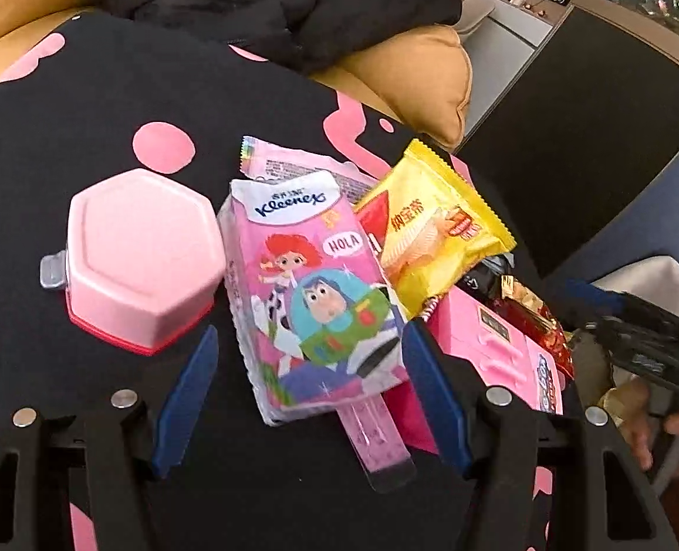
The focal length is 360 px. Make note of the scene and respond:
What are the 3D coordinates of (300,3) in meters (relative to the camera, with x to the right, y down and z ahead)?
(-0.042, -0.341, 0.357)

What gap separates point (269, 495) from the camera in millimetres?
120

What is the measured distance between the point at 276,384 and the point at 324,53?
41.1cm

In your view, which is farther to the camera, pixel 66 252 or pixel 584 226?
pixel 584 226

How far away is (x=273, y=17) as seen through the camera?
0.29 meters

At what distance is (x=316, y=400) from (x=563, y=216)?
0.52 m

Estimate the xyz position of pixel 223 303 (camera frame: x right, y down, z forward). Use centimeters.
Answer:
(-5.1, 1.3, 15.5)

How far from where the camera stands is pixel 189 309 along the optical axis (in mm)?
123

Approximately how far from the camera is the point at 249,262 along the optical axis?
0.14 meters

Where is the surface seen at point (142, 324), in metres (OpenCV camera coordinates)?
(-0.067, 0.018, 0.111)

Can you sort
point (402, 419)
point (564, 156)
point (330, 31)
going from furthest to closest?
point (564, 156), point (330, 31), point (402, 419)

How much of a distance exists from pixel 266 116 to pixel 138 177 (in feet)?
0.49

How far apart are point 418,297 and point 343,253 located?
4.5cm

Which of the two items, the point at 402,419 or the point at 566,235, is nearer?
the point at 402,419

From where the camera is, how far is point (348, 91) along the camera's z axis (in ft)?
1.39

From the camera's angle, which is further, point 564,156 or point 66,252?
point 564,156

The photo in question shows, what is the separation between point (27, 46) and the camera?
0.655 feet

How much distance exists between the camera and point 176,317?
11.8 centimetres

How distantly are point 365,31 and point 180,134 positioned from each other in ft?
1.00

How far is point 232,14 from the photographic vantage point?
28.4 cm

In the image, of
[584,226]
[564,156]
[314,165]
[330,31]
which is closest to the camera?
[314,165]

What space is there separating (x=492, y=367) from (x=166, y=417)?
13.9 centimetres

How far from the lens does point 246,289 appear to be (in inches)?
5.45
